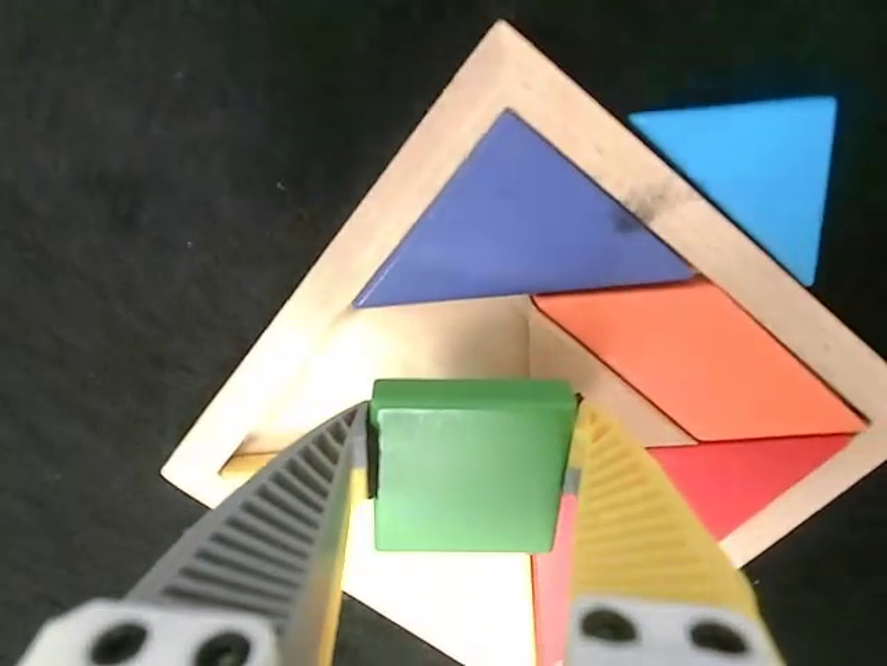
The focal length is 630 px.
If the camera's axes are x right, y down, z forward, what are the coordinates of the green square relative to the camera, in centimeters?
[0.8, 2.3, 11.4]
